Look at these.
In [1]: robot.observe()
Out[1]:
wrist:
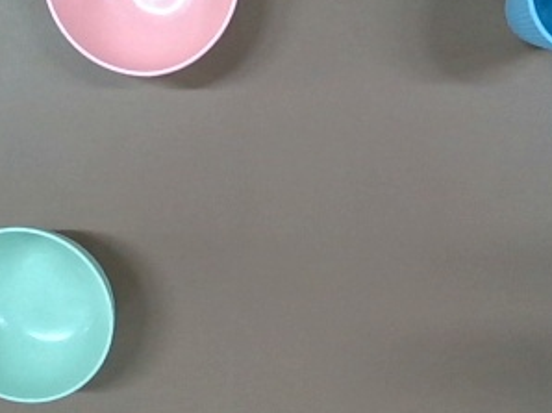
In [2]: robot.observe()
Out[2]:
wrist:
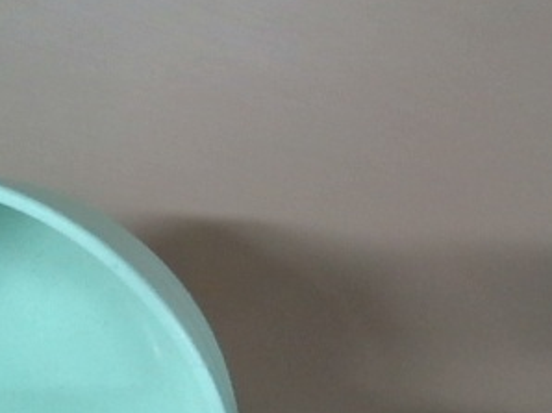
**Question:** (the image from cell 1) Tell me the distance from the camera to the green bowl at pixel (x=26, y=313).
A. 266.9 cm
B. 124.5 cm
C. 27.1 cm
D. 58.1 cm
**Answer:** D

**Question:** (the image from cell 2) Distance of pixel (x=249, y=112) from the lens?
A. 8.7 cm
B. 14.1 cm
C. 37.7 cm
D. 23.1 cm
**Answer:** D

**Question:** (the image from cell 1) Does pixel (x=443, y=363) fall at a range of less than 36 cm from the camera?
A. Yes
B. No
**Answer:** B

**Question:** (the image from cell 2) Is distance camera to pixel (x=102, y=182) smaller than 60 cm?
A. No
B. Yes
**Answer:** B

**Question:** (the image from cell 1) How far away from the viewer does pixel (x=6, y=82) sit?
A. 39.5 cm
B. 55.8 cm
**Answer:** B

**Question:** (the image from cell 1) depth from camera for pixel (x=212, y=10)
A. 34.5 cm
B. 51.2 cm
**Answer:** B

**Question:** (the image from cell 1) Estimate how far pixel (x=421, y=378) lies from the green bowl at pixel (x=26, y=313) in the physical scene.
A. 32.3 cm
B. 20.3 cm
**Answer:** A

